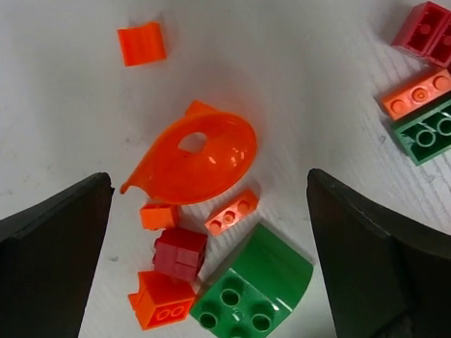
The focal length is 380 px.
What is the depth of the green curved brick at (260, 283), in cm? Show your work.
Real size ≈ 5.0 cm
Edge pixels: (216, 336), (291, 246)
Size in pixels = √((291 − 216)² + (336 − 246)²) = 117 px
Depth = focal length × real size ÷ size in pixels = 380 × 5.0 ÷ 117 = 16.2 cm
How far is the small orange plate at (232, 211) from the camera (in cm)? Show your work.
Real size ≈ 2.5 cm
Edge pixels: (208, 230), (256, 195)
Size in pixels = √((256 − 208)² + (230 − 195)²) = 59 px
Depth = focal length × real size ÷ size in pixels = 380 × 2.5 ÷ 59 = 16.1 cm
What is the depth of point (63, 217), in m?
0.104
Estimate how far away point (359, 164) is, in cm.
15.4
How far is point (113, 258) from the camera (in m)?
0.193
